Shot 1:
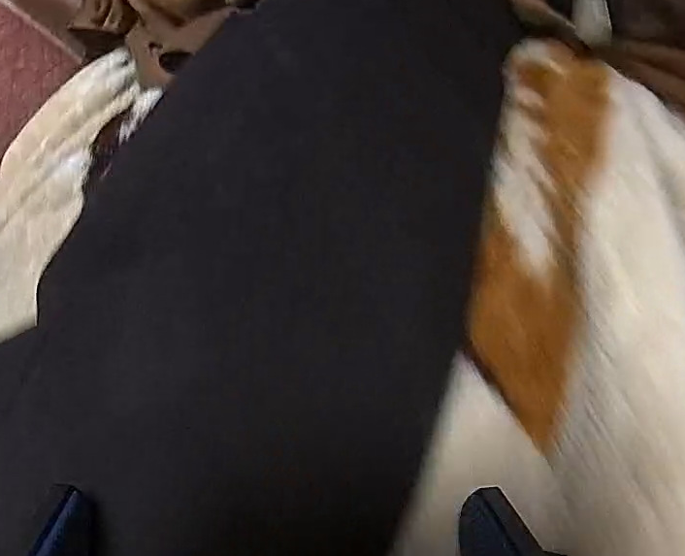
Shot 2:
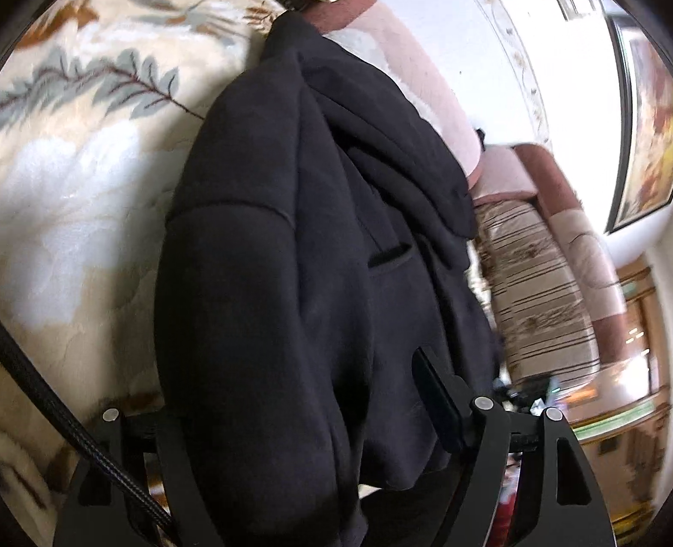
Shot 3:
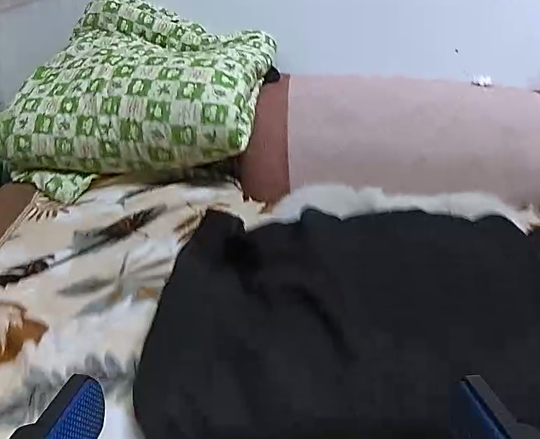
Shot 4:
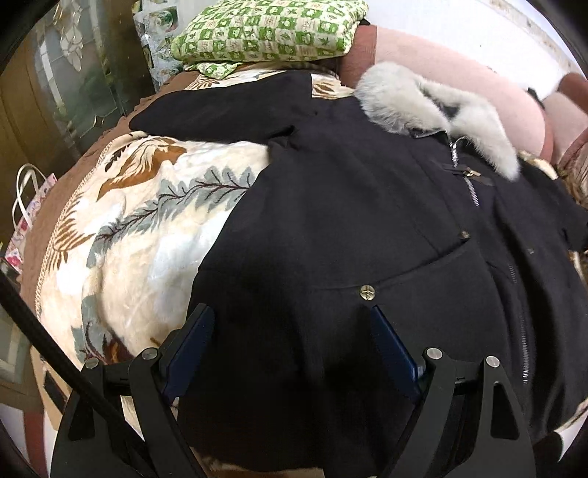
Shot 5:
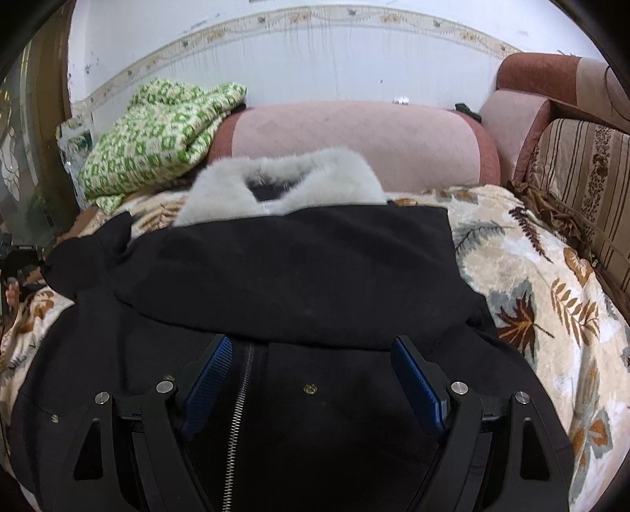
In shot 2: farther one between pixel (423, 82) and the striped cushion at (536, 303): the striped cushion at (536, 303)
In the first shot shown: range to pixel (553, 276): 5 inches
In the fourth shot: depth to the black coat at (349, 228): 6 inches
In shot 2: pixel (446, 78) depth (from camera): 27 inches
